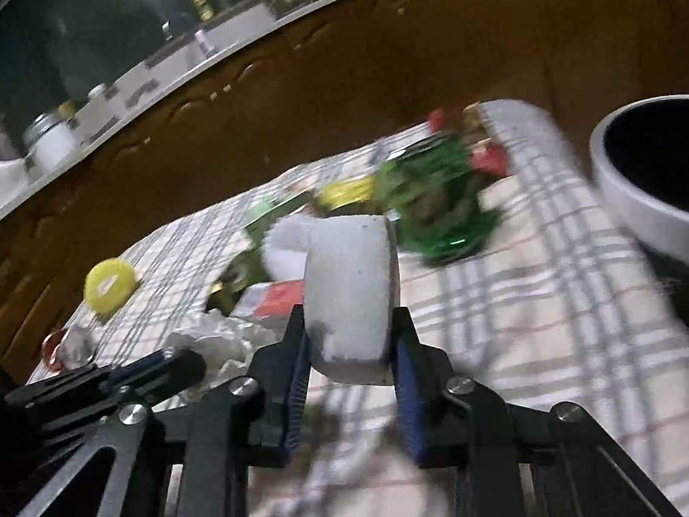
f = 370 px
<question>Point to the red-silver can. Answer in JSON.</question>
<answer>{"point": [65, 346]}</answer>
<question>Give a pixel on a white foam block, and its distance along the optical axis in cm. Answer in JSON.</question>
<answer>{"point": [349, 289], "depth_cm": 11.3}</answer>
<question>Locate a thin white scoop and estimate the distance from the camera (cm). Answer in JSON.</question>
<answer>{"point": null, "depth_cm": null}</answer>
